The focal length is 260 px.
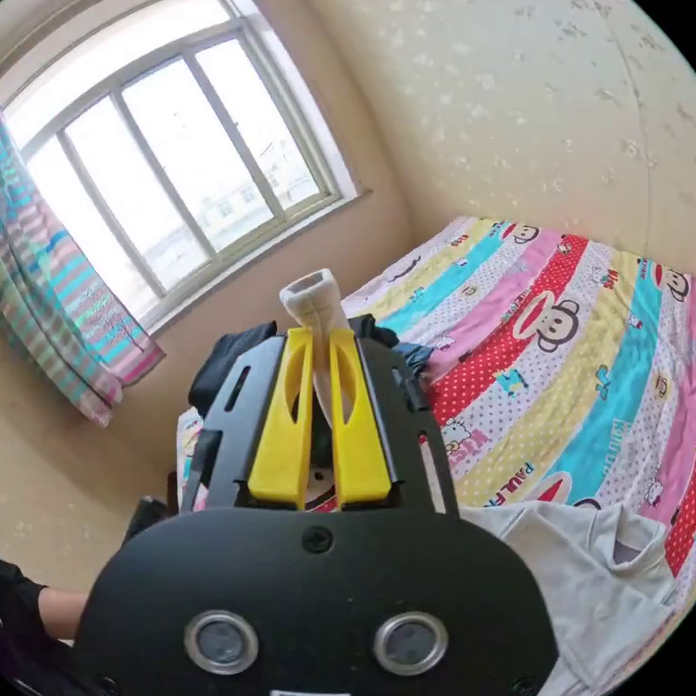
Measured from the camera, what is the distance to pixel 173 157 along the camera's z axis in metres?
0.934

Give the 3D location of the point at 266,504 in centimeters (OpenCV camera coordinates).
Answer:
(-2.0, 4.1, 5.8)

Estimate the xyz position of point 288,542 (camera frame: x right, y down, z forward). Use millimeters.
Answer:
(-11, 40, 44)

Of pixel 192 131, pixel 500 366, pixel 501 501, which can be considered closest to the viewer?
pixel 501 501

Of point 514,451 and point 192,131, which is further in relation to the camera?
point 192,131

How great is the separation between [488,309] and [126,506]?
1.999 meters

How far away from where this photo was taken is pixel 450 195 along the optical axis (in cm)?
114.5

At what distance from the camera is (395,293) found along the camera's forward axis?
38.58 inches

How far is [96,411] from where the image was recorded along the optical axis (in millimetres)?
835

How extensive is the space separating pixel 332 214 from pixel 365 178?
0.297 meters

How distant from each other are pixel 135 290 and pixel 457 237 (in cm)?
168.3

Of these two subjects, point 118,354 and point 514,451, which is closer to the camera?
point 514,451

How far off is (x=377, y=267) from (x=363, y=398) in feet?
5.148

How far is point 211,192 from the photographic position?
44.31 inches

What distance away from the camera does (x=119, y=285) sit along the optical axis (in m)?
1.020

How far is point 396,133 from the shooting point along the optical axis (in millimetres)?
1085

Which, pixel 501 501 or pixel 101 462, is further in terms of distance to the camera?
pixel 101 462

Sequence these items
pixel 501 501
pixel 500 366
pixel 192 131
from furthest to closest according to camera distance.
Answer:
pixel 192 131 > pixel 500 366 > pixel 501 501

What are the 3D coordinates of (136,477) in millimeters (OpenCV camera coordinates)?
(-1307, 837, 1162)

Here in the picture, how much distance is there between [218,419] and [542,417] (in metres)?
0.606

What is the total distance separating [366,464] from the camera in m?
0.067

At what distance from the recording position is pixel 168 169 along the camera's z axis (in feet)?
3.112

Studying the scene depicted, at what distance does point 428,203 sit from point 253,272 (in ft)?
3.427
